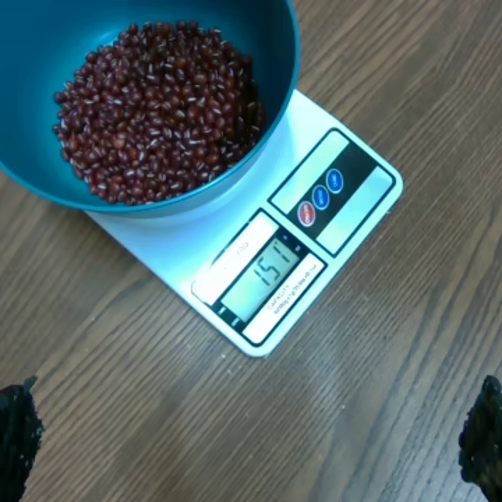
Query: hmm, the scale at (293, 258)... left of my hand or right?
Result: right
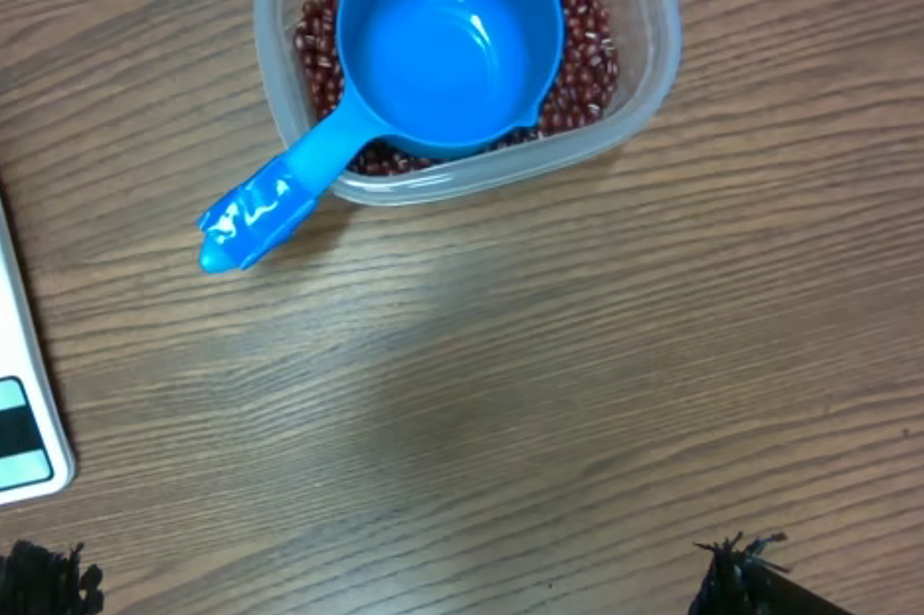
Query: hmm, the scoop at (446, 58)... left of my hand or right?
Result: right
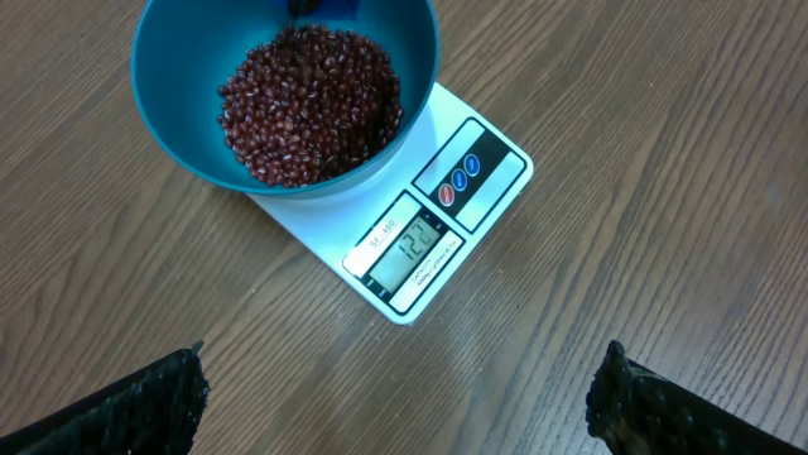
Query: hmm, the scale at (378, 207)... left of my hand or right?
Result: left
